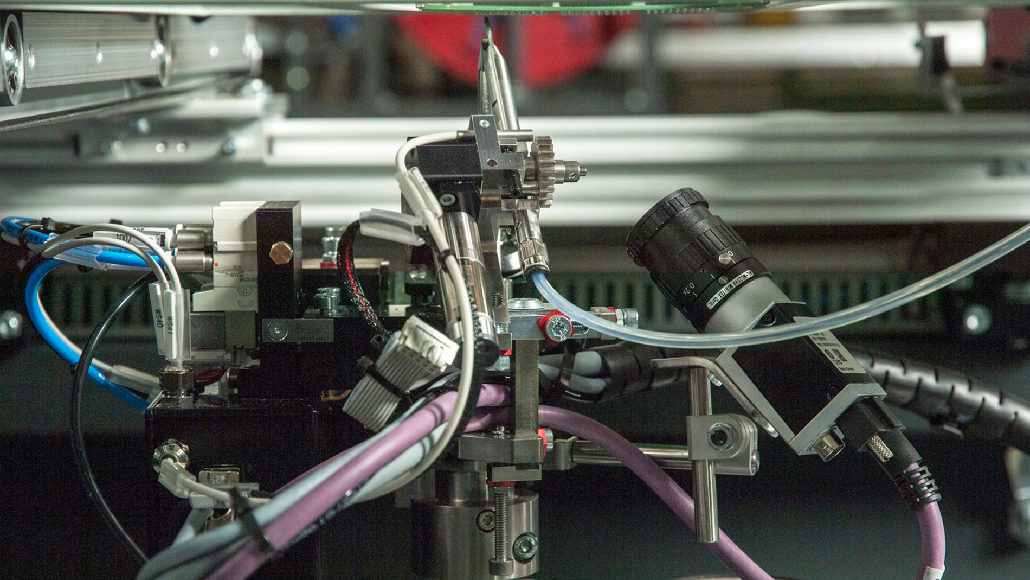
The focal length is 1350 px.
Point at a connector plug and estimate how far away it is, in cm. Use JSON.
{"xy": [400, 372], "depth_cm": 45.4}
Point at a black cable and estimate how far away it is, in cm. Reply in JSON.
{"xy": [78, 416], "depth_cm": 51.5}
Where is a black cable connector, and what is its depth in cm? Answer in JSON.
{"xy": [889, 449], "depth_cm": 49.2}
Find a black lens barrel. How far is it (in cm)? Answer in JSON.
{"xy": [692, 254], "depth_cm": 51.1}
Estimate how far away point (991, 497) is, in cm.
68.1
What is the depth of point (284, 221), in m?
0.513
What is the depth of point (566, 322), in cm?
48.3
